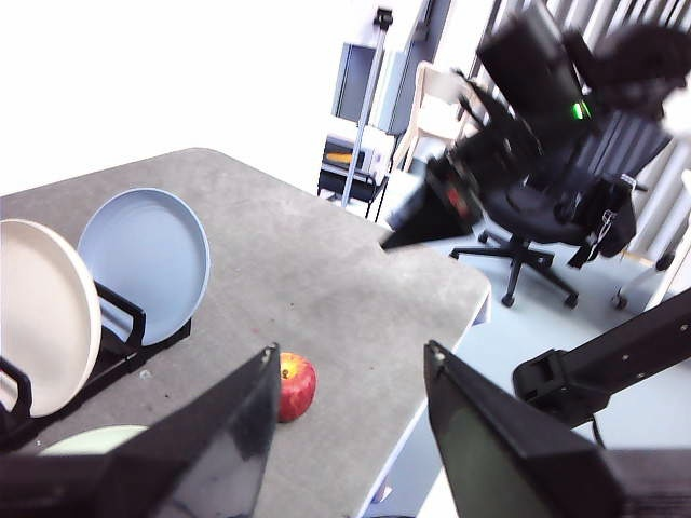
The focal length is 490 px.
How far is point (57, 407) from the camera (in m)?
0.479
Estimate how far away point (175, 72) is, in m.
1.070
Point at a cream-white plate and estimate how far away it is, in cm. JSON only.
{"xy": [49, 297], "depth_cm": 50.4}
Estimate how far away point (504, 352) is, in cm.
218.0
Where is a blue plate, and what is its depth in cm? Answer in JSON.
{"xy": [143, 245], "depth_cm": 63.5}
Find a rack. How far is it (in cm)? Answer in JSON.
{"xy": [119, 358], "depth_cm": 58.0}
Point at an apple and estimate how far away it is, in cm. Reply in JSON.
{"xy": [298, 377], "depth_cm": 58.0}
